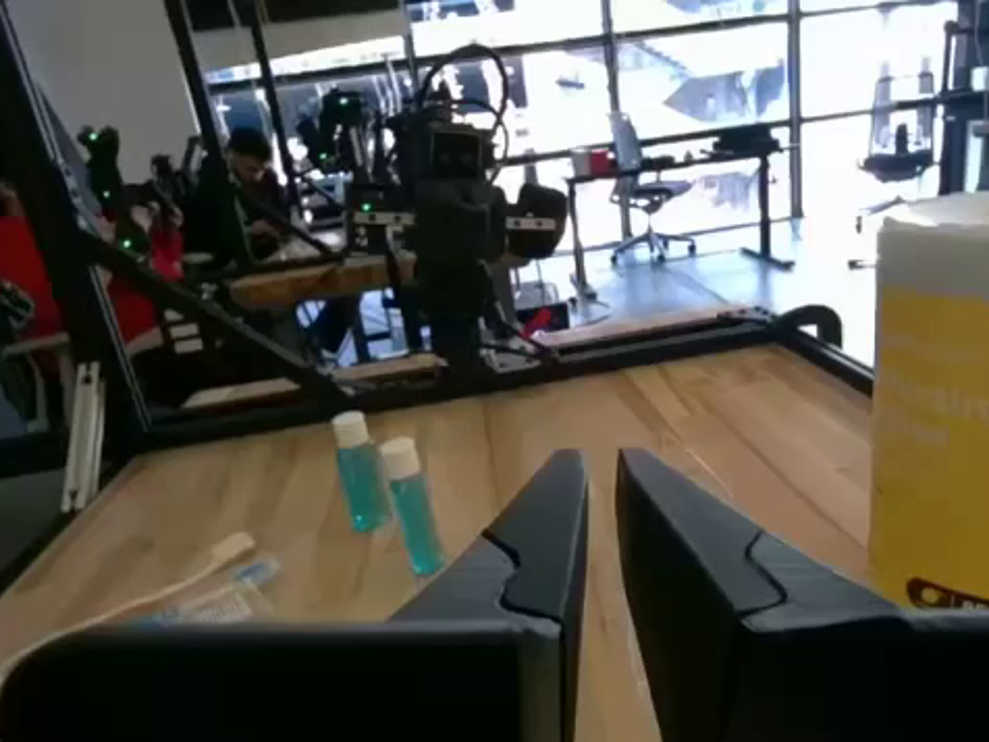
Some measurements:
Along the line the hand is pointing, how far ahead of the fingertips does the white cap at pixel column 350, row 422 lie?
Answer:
35.8cm forward.
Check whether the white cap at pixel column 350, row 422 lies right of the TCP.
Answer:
No.
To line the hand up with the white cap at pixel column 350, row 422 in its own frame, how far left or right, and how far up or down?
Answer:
15.8cm left, then 15.9cm down.
